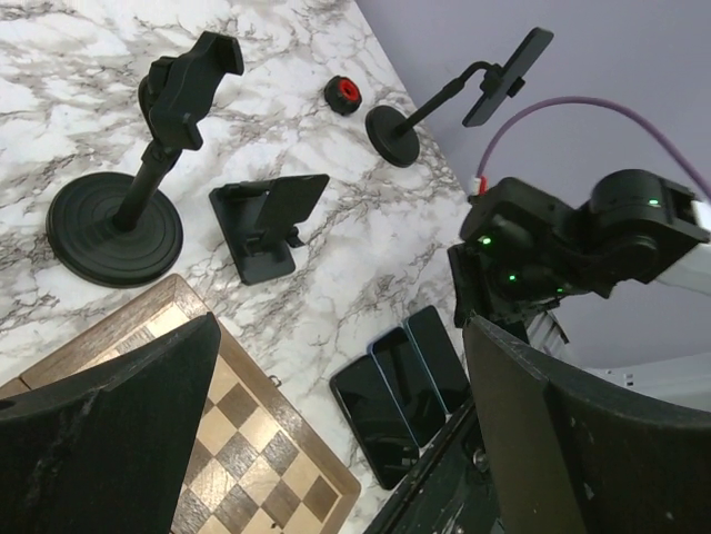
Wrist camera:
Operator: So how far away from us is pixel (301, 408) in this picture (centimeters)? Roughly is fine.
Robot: From where the picture was taken, pixel (301, 408) is about 46 centimeters away.
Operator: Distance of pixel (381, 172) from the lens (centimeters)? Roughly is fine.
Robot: In this image, the depth of pixel (381, 172) is roughly 69 centimeters.
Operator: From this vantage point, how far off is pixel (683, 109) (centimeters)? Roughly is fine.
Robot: Pixel (683, 109) appears at a camera distance of 62 centimeters.
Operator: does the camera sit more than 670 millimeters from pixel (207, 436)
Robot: No.
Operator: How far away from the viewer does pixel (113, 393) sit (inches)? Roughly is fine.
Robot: From the viewpoint of this photo, pixel (113, 393) is 3 inches away.
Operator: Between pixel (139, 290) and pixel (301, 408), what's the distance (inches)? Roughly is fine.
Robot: The actual distance between pixel (139, 290) and pixel (301, 408) is close to 8 inches.
